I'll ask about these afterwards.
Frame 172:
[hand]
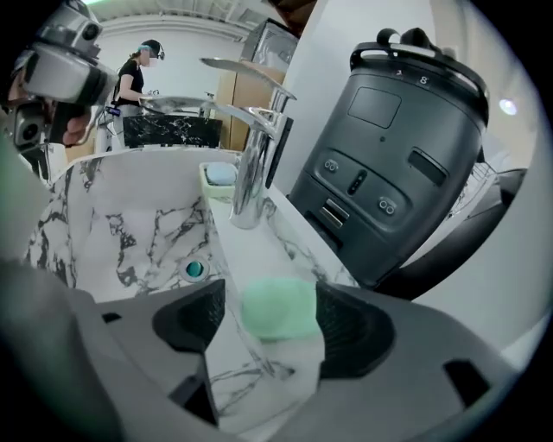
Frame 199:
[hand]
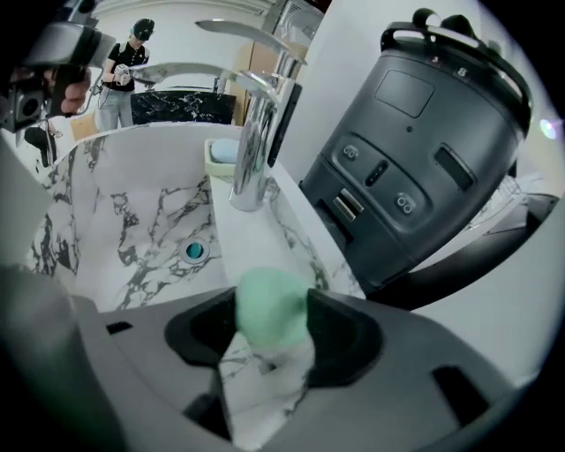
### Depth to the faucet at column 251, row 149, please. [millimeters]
120

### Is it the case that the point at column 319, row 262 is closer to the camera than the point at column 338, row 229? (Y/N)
Y

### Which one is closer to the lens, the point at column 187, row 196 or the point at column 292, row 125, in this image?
point at column 187, row 196

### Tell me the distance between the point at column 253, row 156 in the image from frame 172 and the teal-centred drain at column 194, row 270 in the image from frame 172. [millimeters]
240

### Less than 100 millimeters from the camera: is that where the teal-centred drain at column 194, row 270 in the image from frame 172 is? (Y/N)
N

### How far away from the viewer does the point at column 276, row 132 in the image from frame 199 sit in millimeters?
109

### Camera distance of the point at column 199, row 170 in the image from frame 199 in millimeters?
301

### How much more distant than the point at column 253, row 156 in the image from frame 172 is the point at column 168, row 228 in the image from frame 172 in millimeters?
145

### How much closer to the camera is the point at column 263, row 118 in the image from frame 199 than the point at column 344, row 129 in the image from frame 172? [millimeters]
256

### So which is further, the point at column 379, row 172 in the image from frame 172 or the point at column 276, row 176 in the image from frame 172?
point at column 276, row 176 in the image from frame 172

